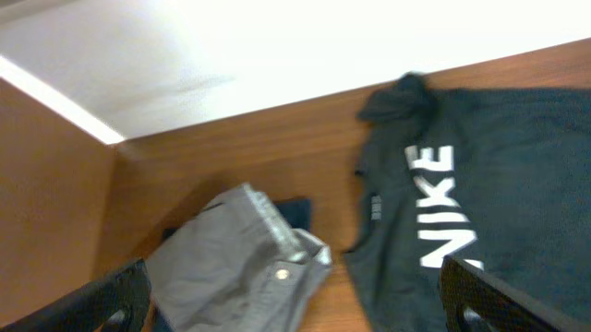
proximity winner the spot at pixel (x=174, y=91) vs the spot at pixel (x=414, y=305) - the spot at pixel (x=414, y=305)
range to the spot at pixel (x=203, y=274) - 50.0 centimeters
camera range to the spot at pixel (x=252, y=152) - 69.6 centimeters
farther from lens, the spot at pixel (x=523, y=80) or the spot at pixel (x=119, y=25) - the spot at pixel (x=523, y=80)
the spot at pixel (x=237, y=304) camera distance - 45.8 centimeters
